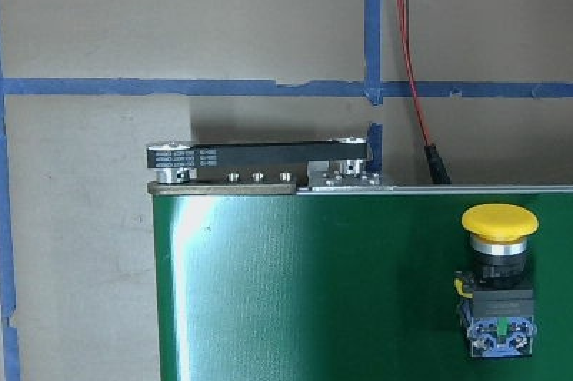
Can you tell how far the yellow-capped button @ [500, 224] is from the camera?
around 34.6 cm
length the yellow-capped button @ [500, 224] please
around 3.9 cm
